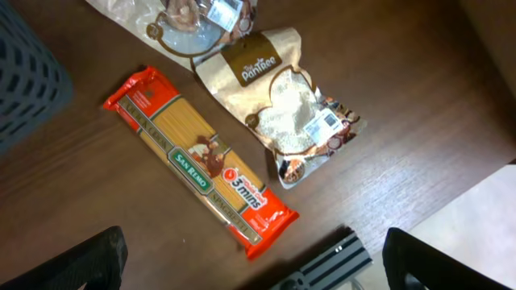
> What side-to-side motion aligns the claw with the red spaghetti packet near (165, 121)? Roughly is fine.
5 inches left
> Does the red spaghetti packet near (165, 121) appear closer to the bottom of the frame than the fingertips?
no
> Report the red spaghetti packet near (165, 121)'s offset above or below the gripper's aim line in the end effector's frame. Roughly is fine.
2 inches down
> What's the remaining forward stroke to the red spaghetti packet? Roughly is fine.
11 inches
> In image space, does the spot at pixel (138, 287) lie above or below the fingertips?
below
